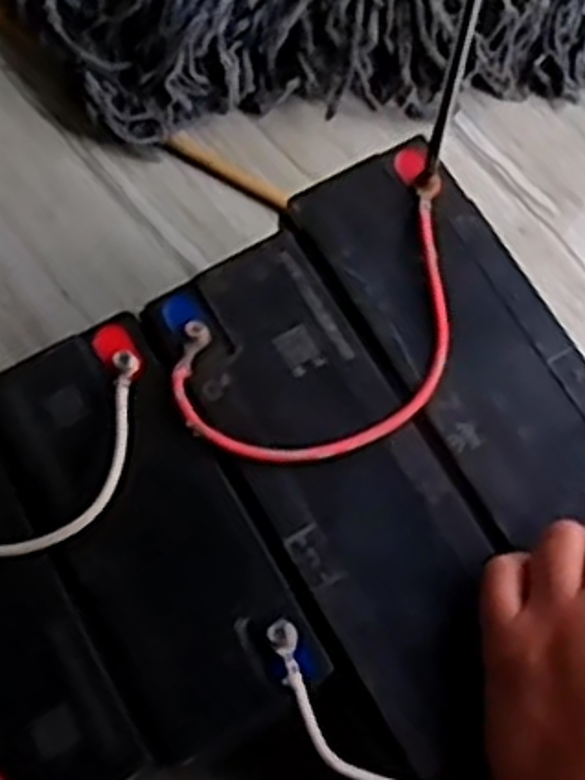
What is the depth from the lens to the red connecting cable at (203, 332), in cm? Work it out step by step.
Opposite edges: (187, 428), (442, 277)
Physical span across the line of sight ≈ 12.5 cm
Apparent span = √((442 - 187)² + (428 - 277)²) = 296 px
Focal length ≈ 1090 px
Distance = focal length · physical span / apparent span = 1090 · 12.5 / 296 = 46.0 cm
